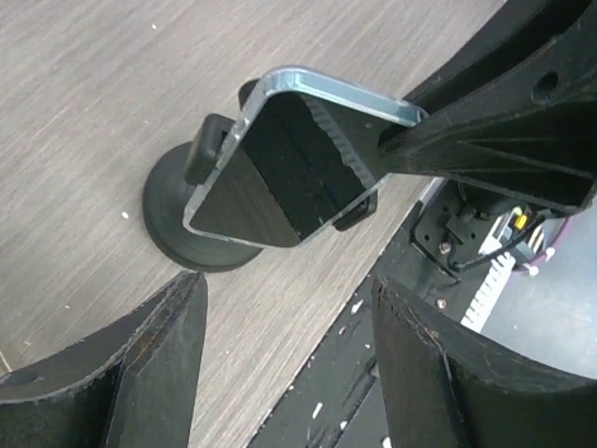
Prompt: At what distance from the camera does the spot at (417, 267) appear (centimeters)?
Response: ~48.1 cm

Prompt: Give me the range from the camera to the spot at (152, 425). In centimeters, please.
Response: ~9.2 cm

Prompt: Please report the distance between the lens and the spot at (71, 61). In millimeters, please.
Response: ~403 mm

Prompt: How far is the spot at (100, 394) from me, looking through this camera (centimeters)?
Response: ~6.8 cm

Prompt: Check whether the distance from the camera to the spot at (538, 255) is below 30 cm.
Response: No

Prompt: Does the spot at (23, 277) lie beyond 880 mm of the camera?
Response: No

